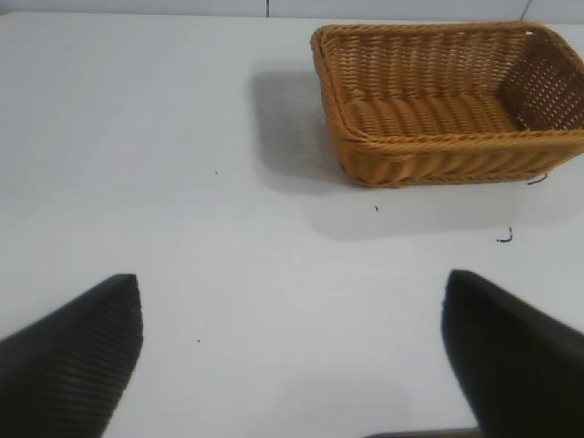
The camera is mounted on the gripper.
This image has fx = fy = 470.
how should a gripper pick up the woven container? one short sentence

Pinch it gently by the rim and lift it straight up so it stays level.

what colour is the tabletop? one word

White

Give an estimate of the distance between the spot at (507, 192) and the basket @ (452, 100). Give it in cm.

13.6 centimetres.

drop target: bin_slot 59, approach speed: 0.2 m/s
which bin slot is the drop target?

Bin slot 59

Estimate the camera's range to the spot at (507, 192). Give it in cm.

48.7 centimetres.

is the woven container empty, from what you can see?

Yes, it looks empty.

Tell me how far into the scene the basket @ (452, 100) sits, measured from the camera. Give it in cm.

55.8 centimetres.

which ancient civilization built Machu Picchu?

The Inca

